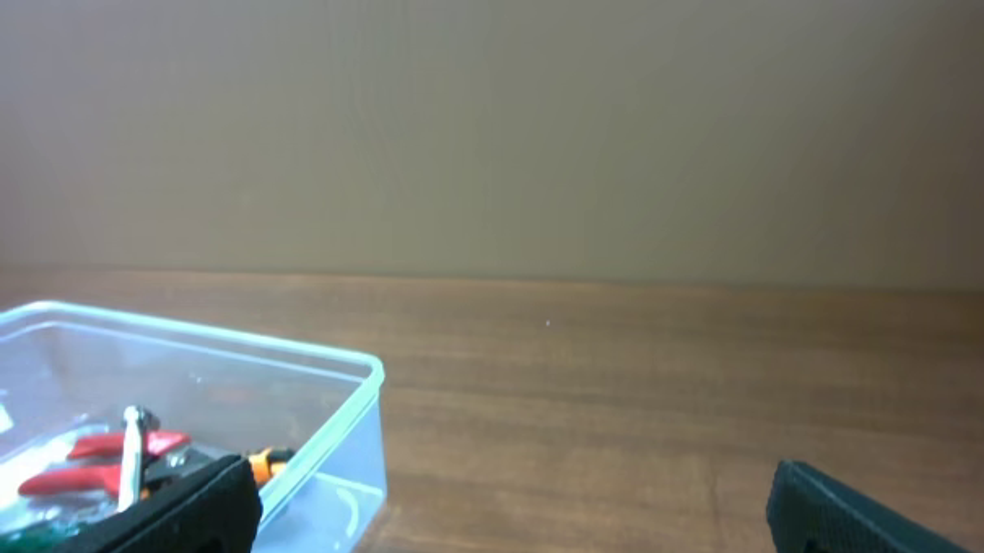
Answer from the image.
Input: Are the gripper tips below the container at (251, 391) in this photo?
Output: Yes
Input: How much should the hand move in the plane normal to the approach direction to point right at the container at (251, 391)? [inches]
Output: 7.6 inches left; 6.0 inches down
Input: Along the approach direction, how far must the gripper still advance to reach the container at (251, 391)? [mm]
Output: About 241 millimeters
